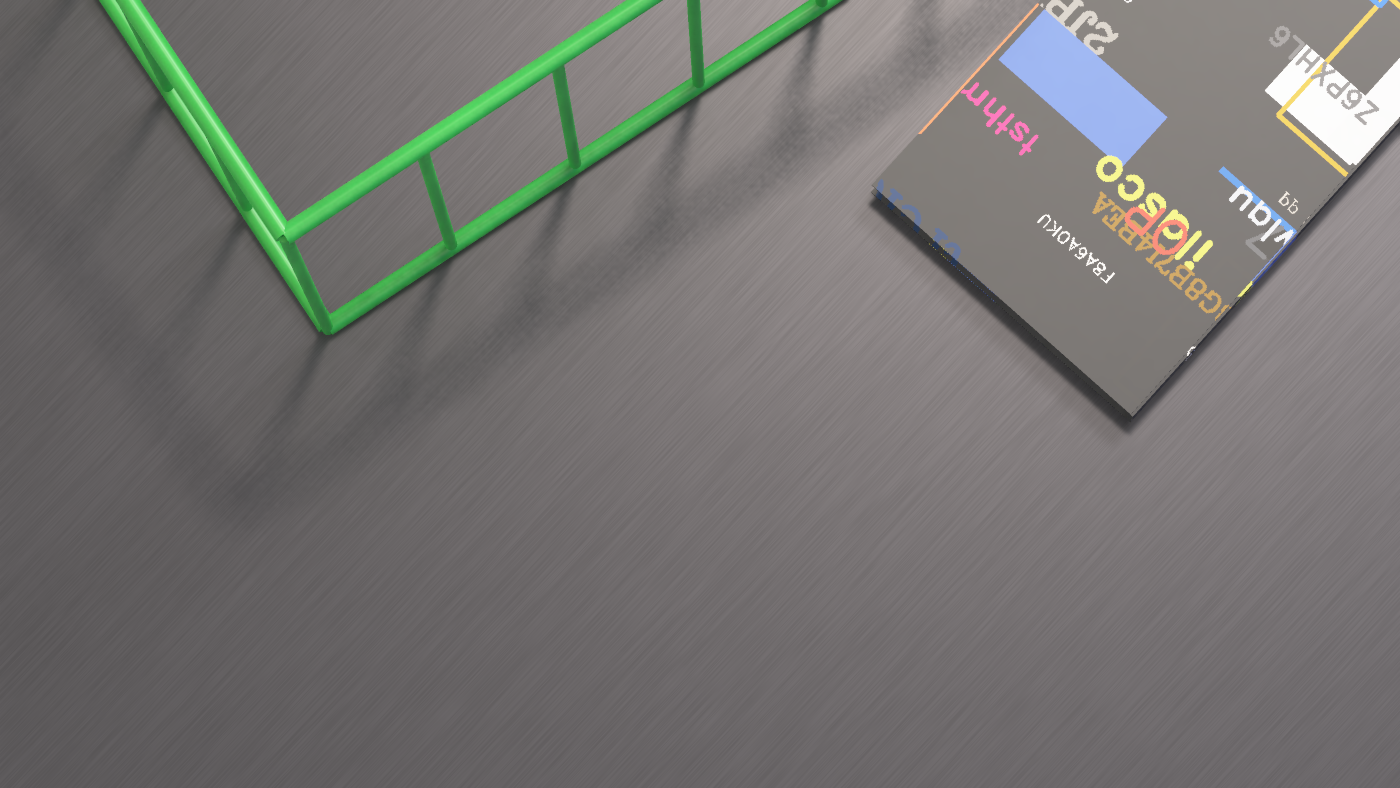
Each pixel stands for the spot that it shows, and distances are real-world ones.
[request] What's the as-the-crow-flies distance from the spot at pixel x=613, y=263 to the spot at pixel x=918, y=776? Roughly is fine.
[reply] about 0.2 m
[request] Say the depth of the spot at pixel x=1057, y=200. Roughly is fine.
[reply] about 2.1 m
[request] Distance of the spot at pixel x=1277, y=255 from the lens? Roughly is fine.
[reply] about 2.1 m
